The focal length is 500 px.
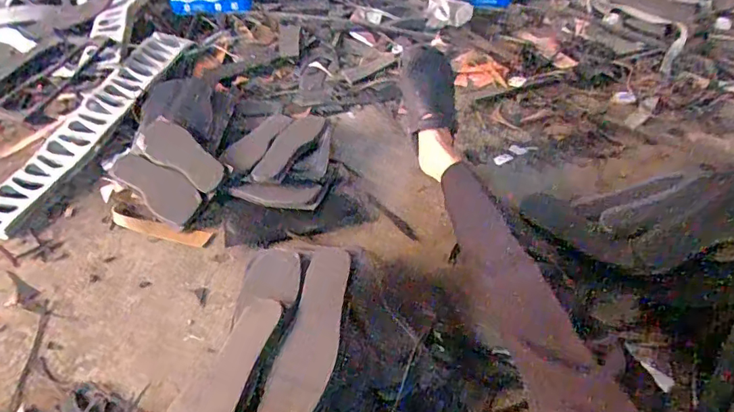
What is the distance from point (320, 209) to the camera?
36.21 inches

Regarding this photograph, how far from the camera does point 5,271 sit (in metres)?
0.831

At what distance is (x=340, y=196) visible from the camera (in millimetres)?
920

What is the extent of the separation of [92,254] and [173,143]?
26.2cm

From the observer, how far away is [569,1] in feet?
5.691

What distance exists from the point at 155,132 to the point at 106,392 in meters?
0.525

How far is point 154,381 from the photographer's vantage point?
0.708m

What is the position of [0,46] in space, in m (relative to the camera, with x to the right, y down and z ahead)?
(-0.935, -0.406, 1.268)

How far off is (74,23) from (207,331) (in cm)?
107.0

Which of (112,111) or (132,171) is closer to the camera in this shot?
(132,171)

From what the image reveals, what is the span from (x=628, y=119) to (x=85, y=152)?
4.183 feet

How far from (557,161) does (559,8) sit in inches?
36.17

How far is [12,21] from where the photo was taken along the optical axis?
52.25 inches

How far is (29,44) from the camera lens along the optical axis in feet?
4.147

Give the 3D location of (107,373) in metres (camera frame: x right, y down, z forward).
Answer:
(-0.375, 0.242, 0.719)

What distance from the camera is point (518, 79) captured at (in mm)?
1348

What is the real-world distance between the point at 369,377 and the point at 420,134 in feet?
1.527

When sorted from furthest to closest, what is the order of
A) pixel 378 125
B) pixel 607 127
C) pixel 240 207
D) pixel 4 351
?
pixel 607 127 > pixel 378 125 > pixel 240 207 > pixel 4 351

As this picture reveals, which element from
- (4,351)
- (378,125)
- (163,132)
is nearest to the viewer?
(4,351)

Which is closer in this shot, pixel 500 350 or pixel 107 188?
pixel 500 350

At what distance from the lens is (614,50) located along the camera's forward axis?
1565 millimetres

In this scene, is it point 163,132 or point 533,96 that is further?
point 533,96

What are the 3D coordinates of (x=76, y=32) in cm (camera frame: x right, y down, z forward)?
(-78.6, -46.9, 134.6)
